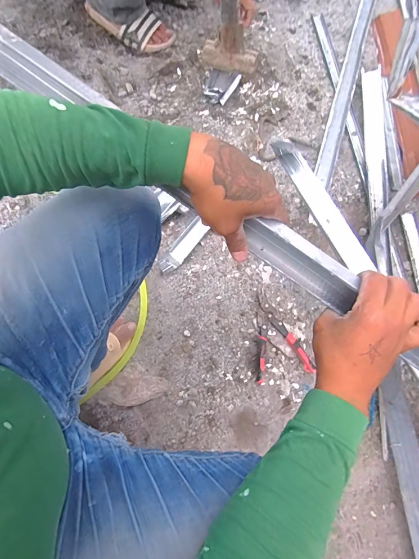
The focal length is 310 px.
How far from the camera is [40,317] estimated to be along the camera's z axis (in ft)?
1.289

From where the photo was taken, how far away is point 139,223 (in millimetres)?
402

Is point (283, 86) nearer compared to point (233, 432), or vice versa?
point (233, 432)

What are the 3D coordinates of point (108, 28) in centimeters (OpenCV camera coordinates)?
(-32.3, -80.2, 101.9)

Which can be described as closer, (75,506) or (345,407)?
(345,407)

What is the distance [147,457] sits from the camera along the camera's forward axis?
0.424 m

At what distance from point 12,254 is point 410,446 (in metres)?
0.809

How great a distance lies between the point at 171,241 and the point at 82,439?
20.03 inches

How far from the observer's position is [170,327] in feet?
2.524

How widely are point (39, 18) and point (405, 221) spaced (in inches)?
47.94

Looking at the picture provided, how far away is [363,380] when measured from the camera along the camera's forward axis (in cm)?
31.6

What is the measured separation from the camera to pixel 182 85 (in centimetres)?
98.1

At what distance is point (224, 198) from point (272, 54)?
993 millimetres

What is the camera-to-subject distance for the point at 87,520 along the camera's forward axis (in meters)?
0.367

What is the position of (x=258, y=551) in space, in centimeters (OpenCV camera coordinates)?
(4.2, 23.1, 26.4)

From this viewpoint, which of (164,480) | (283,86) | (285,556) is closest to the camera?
(285,556)

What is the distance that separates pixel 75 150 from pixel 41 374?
0.300 metres

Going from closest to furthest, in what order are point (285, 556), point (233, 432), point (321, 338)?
point (285, 556), point (321, 338), point (233, 432)

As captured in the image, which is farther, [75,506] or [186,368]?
[186,368]

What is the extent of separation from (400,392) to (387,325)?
47.4cm

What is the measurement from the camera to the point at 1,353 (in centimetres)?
39.7

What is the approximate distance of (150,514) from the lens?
13.90 inches

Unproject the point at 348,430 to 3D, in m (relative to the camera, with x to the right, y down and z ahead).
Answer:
(0.134, 0.145, 0.297)
